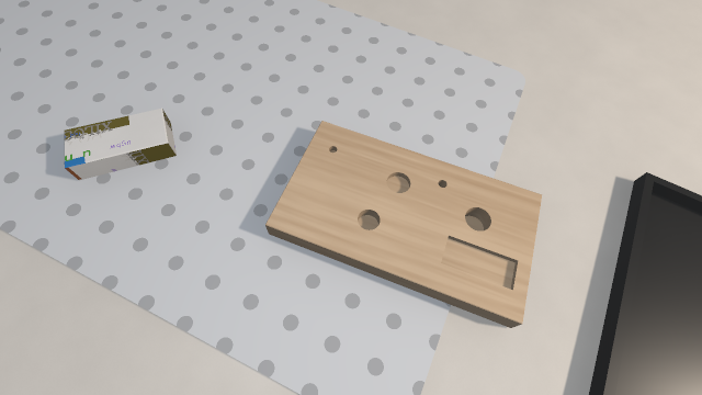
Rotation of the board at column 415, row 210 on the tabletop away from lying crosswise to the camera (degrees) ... 21
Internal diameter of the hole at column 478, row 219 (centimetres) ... 1.9
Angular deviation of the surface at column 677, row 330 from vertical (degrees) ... 90
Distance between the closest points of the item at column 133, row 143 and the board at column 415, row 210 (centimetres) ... 9.8
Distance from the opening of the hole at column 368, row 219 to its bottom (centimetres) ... 1.0
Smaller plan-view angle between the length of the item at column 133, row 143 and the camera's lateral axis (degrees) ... 20
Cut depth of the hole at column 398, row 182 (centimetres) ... 0.5
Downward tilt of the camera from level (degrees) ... 62
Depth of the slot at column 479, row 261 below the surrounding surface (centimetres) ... 0.5
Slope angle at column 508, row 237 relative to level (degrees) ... 0
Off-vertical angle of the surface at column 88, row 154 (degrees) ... 90
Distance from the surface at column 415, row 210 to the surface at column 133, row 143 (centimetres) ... 21.5
